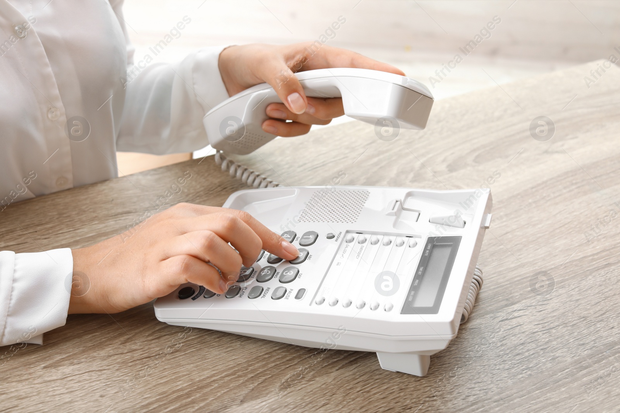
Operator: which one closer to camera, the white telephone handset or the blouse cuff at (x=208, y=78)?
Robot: The white telephone handset.
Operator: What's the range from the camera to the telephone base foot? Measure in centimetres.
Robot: Roughly 52.8 cm.
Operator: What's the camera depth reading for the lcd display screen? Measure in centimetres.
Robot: Roughly 53.0 cm.
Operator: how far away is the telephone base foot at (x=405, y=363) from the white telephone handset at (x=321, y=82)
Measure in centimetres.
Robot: Roughly 27.0 cm.
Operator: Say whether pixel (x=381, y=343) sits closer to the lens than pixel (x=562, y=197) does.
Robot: Yep.
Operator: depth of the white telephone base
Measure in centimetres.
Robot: Roughly 55.3 cm.
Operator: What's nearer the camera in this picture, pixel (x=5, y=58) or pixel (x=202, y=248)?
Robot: Pixel (x=202, y=248).
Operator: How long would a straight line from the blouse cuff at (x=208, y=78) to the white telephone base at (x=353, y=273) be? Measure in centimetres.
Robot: Roughly 34.0 cm.
